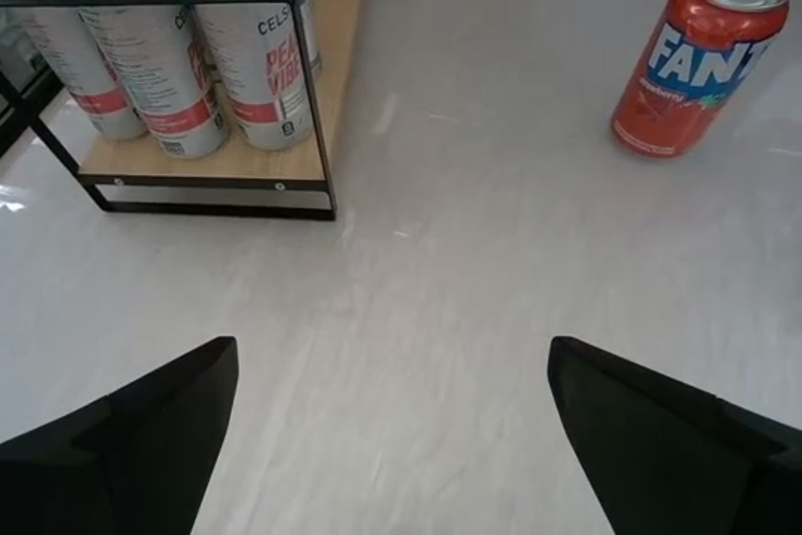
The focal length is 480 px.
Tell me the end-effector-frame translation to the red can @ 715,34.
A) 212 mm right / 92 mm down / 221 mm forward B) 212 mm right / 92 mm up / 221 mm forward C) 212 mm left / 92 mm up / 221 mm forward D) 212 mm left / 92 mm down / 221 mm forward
B
